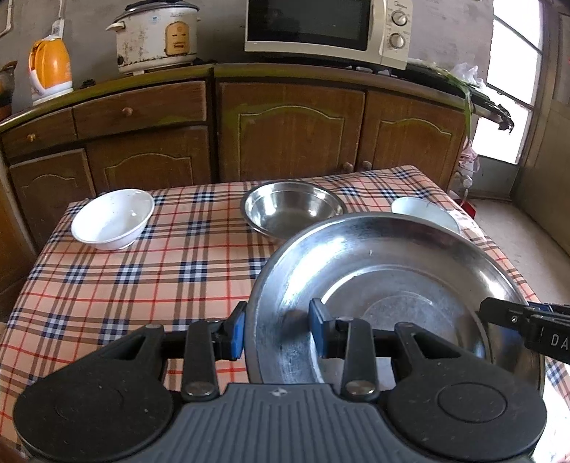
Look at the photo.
Operator: Please compute the straight-line distance between the steel bowl at pixel (293, 211) and the table at pixel (137, 287).
Options: 5 inches | 11 inches | 1 inch | 2 inches
Robot: 11 inches
Operator: I want the one farther from the camera, the table at pixel (137, 287) or the spot at pixel (355, 187).
Options: the table at pixel (137, 287) | the spot at pixel (355, 187)
Robot: the spot at pixel (355, 187)
Operator: The spot at pixel (405, 231) and the spot at pixel (80, 92): which of them is farther from the lens?
Options: the spot at pixel (405, 231) | the spot at pixel (80, 92)
Robot: the spot at pixel (80, 92)
Operator: how far the spot at pixel (464, 186) from the spot at pixel (75, 254)
Options: 67 inches | 41 inches
Robot: 41 inches
Operator: Tell me whether the spot at pixel (97, 45) is closer to the camera than the spot at pixel (75, 254).
Options: No | Yes
Robot: No
Operator: whether the steel bowl at pixel (293, 211) is farther from the viewer than the spot at pixel (464, 186)
Options: Yes | No
Robot: No
Operator: What depth would a depth sensor at the camera report for the spot at pixel (171, 61)?
Options: 40 inches | 25 inches
Robot: 25 inches
